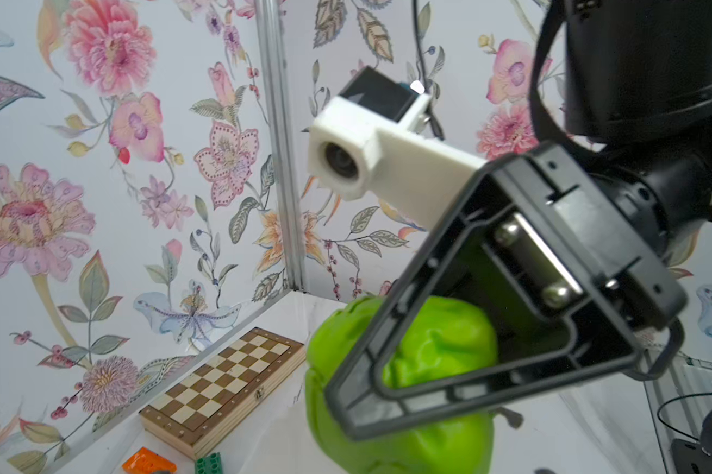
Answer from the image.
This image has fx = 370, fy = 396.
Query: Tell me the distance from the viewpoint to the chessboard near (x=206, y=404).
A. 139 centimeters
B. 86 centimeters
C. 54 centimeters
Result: C.
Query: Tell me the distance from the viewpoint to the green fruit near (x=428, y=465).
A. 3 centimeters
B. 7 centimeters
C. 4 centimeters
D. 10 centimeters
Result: D.
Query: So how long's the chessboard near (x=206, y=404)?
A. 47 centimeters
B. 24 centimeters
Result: B.
